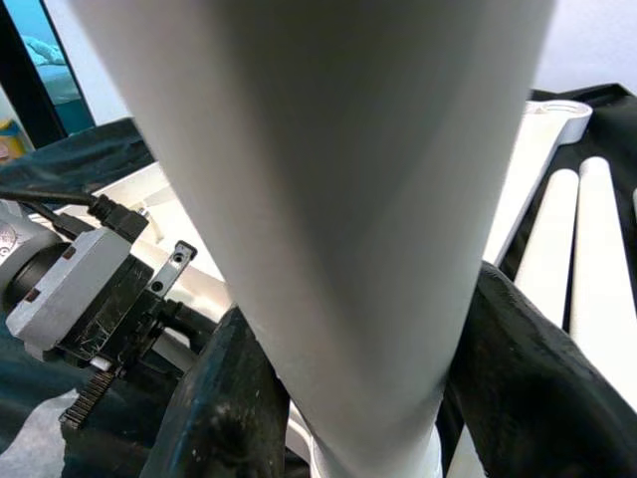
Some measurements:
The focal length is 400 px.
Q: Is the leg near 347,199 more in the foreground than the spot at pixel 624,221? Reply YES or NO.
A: YES
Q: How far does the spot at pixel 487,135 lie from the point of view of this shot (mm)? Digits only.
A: 54
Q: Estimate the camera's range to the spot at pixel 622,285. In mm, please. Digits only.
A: 227
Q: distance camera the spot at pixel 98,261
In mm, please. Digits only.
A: 176
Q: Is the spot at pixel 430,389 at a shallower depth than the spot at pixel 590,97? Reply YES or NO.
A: YES
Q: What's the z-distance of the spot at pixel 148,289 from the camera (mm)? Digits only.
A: 195
